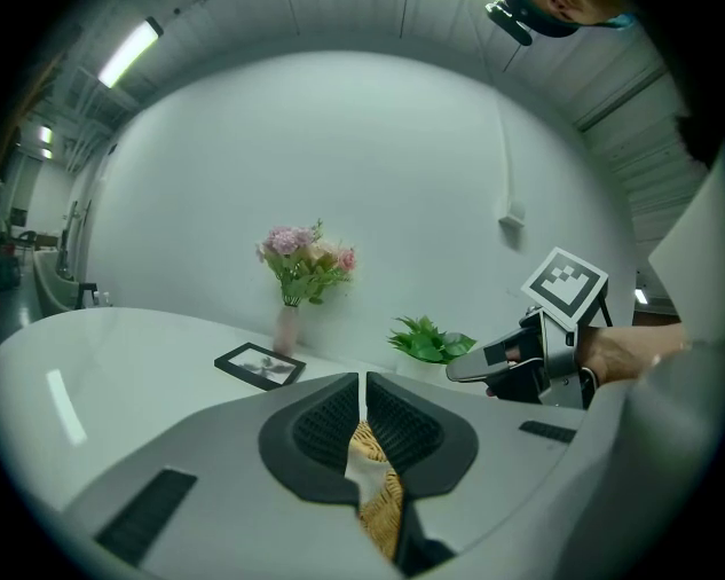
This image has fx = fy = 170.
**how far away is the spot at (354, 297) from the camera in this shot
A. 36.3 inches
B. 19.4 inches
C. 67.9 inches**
B.

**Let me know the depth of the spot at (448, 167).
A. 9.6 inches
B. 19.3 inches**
B.

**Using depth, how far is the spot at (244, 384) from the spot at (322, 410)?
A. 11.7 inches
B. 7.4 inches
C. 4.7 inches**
A.

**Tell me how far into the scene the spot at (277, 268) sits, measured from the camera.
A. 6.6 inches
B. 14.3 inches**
B.

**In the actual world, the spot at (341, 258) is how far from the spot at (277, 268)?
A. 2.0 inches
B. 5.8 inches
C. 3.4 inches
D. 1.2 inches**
B.

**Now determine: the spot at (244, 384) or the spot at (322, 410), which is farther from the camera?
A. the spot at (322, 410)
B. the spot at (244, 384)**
B.

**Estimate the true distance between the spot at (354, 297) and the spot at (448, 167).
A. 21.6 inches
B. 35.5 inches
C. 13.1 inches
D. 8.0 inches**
A.

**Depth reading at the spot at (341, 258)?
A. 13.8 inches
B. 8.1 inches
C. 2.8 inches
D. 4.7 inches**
A.

